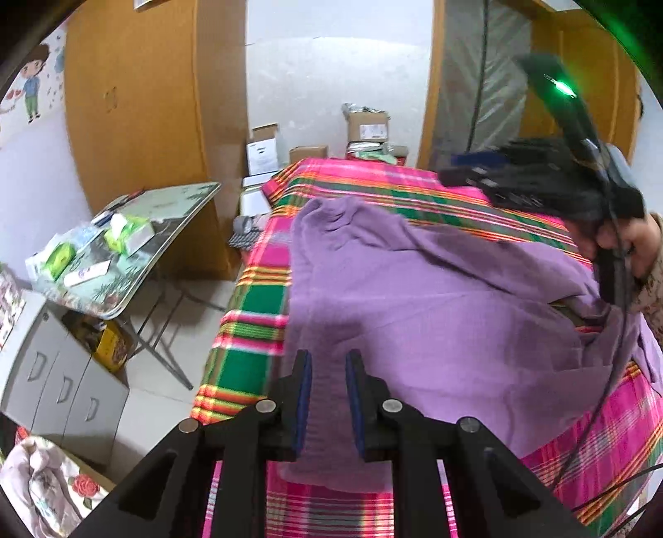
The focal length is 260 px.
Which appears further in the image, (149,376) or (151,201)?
(149,376)

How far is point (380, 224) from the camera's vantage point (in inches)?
10.82

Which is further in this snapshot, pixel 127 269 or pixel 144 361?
pixel 144 361

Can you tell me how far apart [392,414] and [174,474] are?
0.225ft

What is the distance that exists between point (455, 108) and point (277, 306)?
1.771 m

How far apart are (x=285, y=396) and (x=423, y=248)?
228 millimetres

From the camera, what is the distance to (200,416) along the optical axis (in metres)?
0.153

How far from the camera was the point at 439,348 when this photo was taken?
187mm

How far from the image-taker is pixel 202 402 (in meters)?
0.160

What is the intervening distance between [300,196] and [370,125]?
95.7 centimetres

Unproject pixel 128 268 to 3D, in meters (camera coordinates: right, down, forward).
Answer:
(-0.450, -0.049, 0.440)

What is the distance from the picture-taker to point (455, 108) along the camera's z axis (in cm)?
119.1

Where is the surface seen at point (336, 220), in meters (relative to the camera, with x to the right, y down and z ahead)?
(0.008, -0.081, 0.284)

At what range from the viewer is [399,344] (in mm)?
190

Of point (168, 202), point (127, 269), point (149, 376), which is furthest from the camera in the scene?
point (149, 376)

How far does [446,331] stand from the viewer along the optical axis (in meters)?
0.196

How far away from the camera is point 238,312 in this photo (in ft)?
0.716

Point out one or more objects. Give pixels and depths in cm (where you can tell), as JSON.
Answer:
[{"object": "black cable", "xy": [596, 414]}, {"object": "pink-and-green plaid cover", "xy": [253, 331], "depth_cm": 20.6}, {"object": "purple garment", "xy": [435, 298], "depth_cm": 21.9}]
